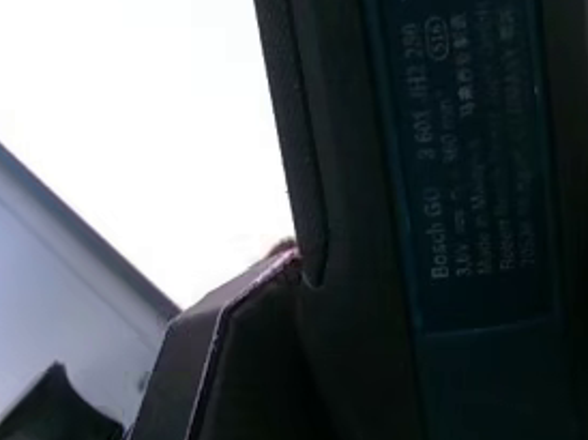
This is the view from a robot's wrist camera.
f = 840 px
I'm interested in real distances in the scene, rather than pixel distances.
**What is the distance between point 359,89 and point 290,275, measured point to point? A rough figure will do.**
1 in

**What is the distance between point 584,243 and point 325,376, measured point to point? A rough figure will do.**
1 in

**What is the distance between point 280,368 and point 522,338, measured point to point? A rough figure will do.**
1 in

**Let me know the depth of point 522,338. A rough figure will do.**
3 in

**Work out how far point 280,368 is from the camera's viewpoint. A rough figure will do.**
3 in

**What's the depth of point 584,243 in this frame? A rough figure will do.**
3 in

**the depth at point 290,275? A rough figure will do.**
3 in

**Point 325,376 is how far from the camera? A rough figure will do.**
3 in

